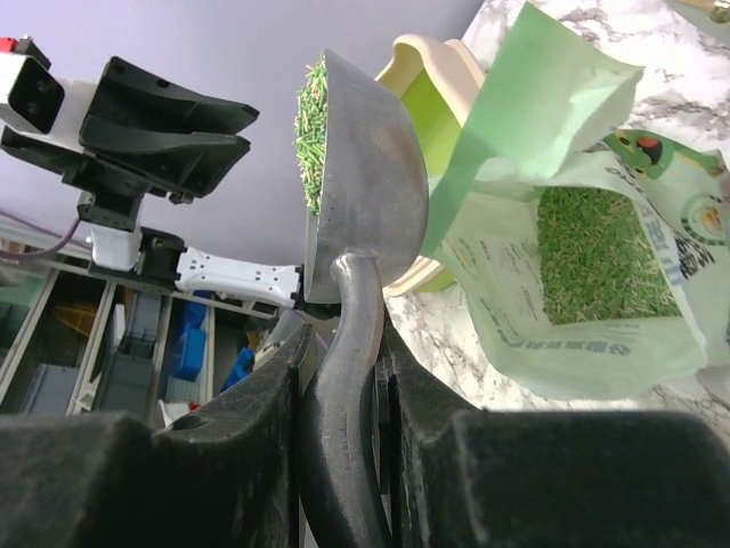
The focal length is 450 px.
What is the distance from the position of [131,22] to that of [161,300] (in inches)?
92.16

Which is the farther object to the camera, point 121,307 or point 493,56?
point 121,307

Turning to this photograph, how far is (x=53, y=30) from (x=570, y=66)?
795mm

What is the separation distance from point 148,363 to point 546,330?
2.44 m

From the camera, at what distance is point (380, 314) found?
129 mm

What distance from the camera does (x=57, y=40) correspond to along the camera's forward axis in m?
0.71

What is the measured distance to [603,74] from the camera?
0.27m

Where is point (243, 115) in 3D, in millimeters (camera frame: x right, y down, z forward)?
(-95, -122, 342)

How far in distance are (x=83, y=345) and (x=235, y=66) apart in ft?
7.28

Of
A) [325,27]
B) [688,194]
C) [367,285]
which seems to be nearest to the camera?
[367,285]

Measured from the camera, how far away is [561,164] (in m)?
0.23

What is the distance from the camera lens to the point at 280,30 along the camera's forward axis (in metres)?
0.77

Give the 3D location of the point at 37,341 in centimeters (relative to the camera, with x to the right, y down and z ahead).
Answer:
(-169.7, 33.8, 228.1)

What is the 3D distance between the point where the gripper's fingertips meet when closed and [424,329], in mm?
542

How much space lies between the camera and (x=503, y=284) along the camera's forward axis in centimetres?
38.2

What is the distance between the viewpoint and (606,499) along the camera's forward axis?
0.03 metres

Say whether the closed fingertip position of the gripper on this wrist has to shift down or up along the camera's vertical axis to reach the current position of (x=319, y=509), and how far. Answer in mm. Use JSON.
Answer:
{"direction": "down", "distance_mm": 28}

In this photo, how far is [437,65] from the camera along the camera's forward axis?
1.898 feet

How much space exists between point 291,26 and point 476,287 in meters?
0.65

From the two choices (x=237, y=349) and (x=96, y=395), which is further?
(x=237, y=349)

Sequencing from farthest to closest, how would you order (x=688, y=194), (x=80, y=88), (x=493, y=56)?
(x=493, y=56)
(x=80, y=88)
(x=688, y=194)

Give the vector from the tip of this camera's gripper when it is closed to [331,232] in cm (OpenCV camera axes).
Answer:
(-0.4, -3.2, -0.8)

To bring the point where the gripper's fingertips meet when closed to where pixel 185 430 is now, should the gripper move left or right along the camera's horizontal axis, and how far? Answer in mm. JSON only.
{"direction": "left", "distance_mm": 20}

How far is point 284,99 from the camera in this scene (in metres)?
0.85

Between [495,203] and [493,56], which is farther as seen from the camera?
[493,56]

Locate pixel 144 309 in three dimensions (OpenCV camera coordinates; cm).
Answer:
(-133.4, 20.3, 267.4)

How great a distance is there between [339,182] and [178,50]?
77.6 centimetres
